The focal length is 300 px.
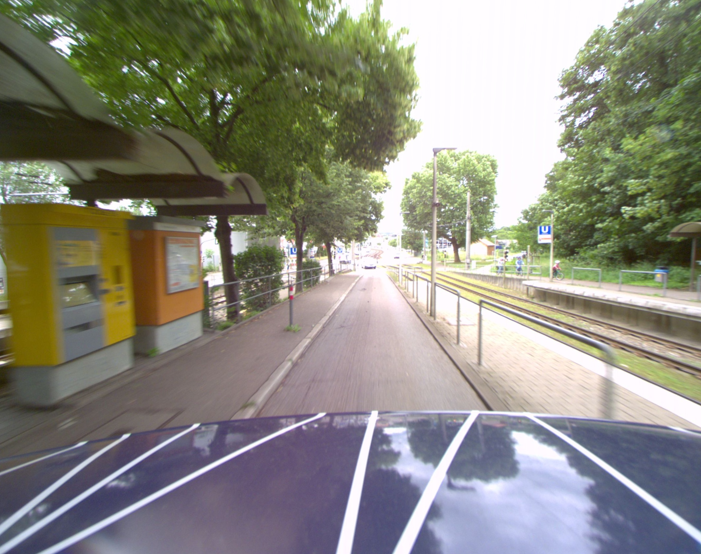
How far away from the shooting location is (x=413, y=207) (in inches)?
2176

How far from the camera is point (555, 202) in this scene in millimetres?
23329

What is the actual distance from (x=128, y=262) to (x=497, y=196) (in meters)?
56.1

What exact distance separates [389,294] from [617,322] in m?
9.61

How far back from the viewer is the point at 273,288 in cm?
1079

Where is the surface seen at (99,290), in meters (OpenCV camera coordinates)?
(-2.79, 0.14, 3.62)

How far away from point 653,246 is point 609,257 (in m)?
2.41

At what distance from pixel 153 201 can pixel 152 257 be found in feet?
3.06

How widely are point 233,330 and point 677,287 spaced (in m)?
18.8

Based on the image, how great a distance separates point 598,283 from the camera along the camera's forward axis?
15984mm

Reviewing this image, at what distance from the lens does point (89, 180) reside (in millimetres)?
2327

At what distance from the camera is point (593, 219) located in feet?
59.4

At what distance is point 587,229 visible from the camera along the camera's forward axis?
20961 mm

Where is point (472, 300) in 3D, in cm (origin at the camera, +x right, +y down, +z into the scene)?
(792, 150, 1851)

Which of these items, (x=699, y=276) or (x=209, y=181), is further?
(x=699, y=276)

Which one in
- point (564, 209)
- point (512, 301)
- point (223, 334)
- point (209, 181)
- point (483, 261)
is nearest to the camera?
point (209, 181)

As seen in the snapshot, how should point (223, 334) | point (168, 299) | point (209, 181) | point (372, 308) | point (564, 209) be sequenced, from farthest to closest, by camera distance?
point (564, 209), point (372, 308), point (223, 334), point (168, 299), point (209, 181)

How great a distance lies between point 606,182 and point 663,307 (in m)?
7.99

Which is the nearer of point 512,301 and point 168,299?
point 168,299

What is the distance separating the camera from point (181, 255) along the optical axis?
4.94m

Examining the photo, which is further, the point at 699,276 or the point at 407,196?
the point at 407,196

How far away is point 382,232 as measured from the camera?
25.4m

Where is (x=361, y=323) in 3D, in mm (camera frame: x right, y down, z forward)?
(329, 1195, 7737)
